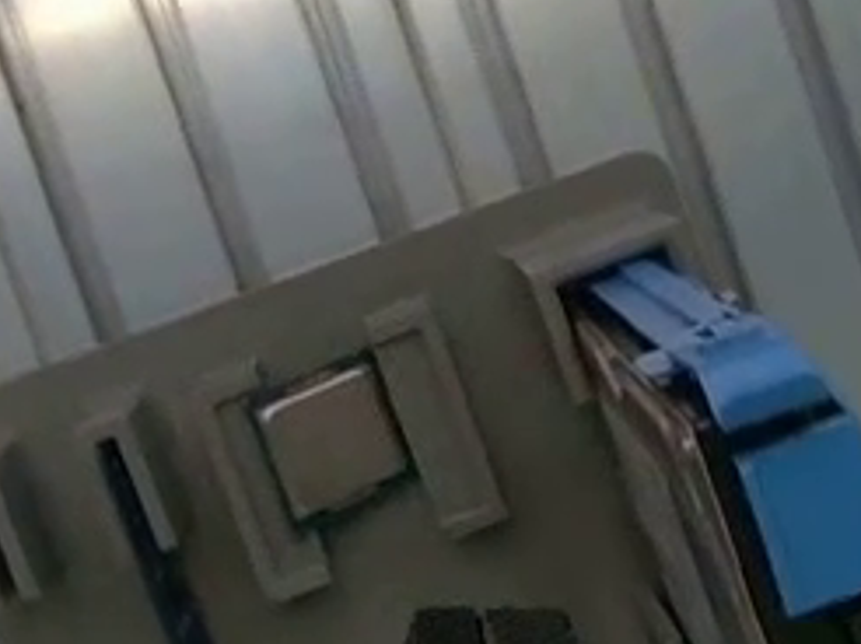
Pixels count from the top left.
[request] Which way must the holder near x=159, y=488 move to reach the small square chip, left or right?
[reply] right
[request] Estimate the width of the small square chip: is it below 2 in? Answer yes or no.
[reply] yes
